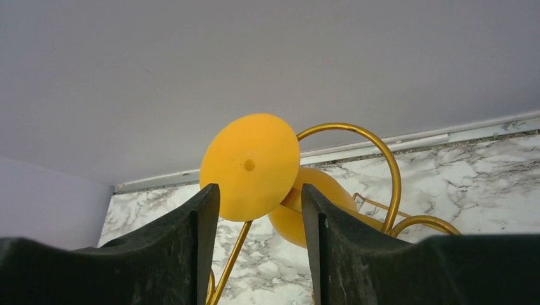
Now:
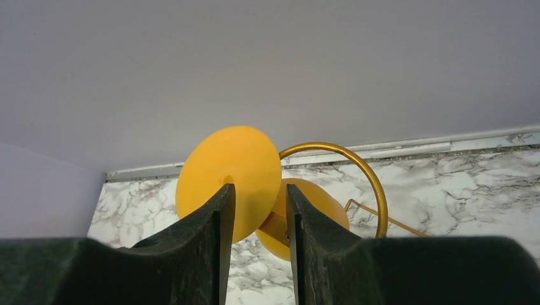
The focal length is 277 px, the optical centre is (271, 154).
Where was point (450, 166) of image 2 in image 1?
[449, 156]
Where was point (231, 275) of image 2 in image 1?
[242, 276]
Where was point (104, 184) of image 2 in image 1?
[112, 196]
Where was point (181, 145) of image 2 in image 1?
[187, 152]
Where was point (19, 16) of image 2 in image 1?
[41, 33]
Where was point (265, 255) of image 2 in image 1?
[275, 254]
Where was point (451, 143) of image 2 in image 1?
[448, 134]
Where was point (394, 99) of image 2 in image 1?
[391, 94]
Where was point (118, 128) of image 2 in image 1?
[127, 137]
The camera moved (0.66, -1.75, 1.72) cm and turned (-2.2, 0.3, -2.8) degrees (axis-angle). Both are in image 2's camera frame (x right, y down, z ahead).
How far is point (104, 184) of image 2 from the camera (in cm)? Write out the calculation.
In image 1: (112, 196)
Lens distortion: small
Without the rotation = (112, 196) rotated by (2.2, -0.3, 2.8) degrees = (109, 177)
Parallax in y = 177 - 184 = -7 px, too small to triangulate
Estimated depth ≈ 86.8 cm
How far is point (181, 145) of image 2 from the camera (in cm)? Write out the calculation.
In image 1: (187, 152)
Lens distortion: small
Without the rotation = (187, 152) rotated by (2.2, -0.3, 2.8) degrees = (186, 137)
Parallax in y = 137 - 145 = -8 px, too small to triangulate
Estimated depth ≈ 60.4 cm
